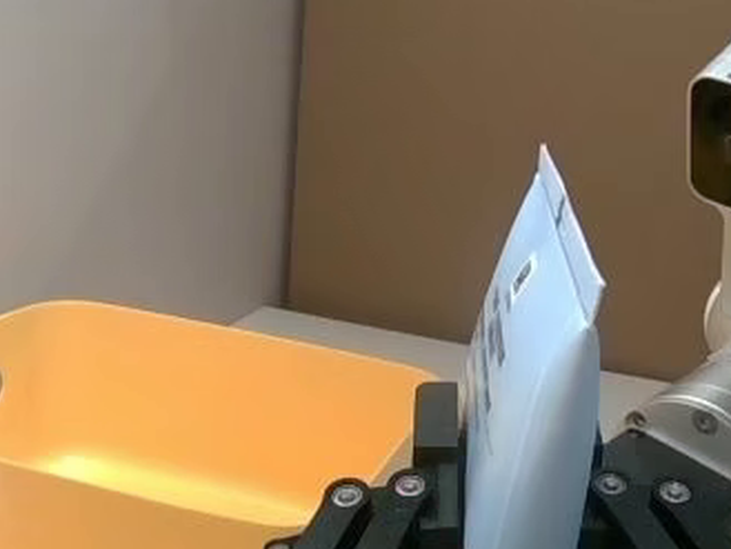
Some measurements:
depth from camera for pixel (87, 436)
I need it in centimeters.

65

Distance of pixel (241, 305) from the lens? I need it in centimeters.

97

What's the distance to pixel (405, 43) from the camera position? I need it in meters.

0.91

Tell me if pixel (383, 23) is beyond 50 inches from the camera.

No

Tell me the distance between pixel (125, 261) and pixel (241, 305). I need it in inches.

9

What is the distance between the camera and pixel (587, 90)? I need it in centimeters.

84

